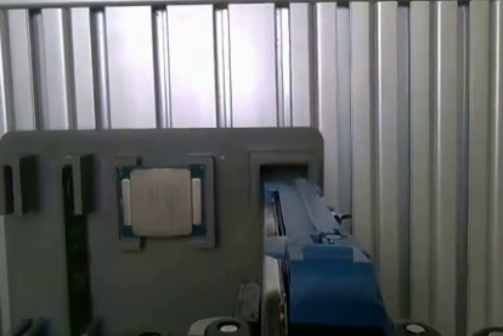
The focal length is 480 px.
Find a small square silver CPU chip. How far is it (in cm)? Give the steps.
Position in the image: (162, 192)
Endpoints: (161, 168), (161, 236)
Span in the image = 236 - 168 = 68 px
Actual span ≈ 4.3 cm
Depth = focal length × actual span / span in the image = 480 × 4.3 / 68 = 30.4 cm
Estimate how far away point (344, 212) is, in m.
0.323
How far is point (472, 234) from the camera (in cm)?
32.8
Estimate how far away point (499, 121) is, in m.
0.323
